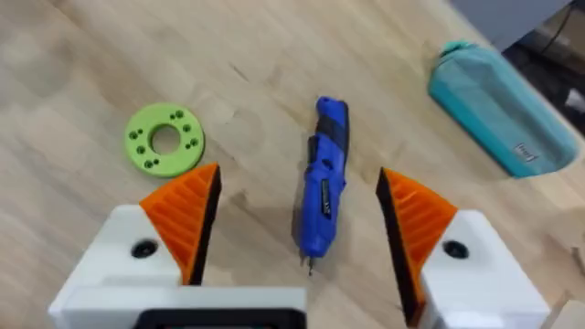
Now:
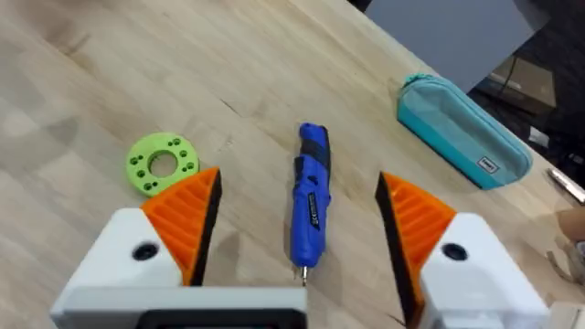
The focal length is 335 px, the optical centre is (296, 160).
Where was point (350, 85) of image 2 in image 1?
[378, 50]
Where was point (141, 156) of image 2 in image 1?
[140, 130]
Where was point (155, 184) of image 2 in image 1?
[157, 161]
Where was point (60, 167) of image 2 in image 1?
[55, 138]
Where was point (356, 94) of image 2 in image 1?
[383, 62]
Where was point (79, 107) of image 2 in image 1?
[72, 69]
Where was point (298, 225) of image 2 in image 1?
[308, 213]
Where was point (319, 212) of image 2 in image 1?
[332, 200]
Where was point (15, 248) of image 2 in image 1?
[13, 222]
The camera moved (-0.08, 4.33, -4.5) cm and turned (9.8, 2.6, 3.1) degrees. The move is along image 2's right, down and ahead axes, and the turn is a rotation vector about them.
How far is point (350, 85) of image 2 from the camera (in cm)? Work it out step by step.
In image 1: (378, 50)
Lens distortion: small
Without the rotation = (378, 50) rotated by (-9.8, -2.6, -3.1) degrees = (355, 108)
Disparity in y = 108 − 85 = 23 px
Pixels from centre = 108 − 160 = -52 px
Depth = (focal length × move down − pixels from centre × move ahead) ÷ disparity = (335 × 4.33 − (-52) × (-4.5)) ÷ 23 = (1450.55 − 234) ÷ 23 = 1216.55 ÷ 23 = 52.9 cm
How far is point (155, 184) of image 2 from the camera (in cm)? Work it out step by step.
In image 1: (157, 161)
Lens distortion: small
Without the rotation = (157, 161) rotated by (-9.8, -2.6, -3.1) degrees = (138, 228)
Disparity in y = 228 − 184 = 44 px
Pixels from centre = 228 − 160 = 68 px
Depth = (focal length × move down − pixels from centre × move ahead) ÷ disparity = (335 × 4.33 − 68 × (-4.5)) ÷ 44 = (1450.55 − (-306)) ÷ 44 = 1756.55 ÷ 44 = 39.9 cm
